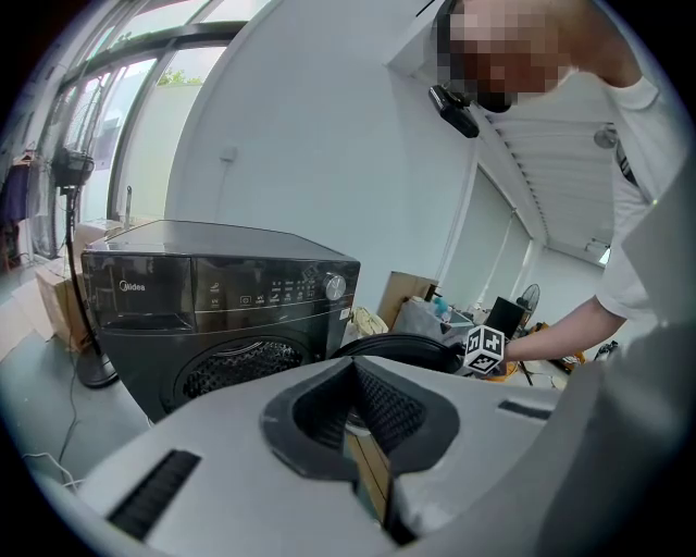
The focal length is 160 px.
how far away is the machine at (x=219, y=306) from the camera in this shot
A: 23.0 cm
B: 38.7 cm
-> A
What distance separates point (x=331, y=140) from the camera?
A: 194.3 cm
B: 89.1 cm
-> B
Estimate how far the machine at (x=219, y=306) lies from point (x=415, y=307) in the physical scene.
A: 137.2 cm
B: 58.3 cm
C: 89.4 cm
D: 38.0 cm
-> A
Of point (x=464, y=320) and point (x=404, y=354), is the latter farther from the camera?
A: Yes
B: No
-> B
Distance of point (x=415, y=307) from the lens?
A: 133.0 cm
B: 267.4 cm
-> A
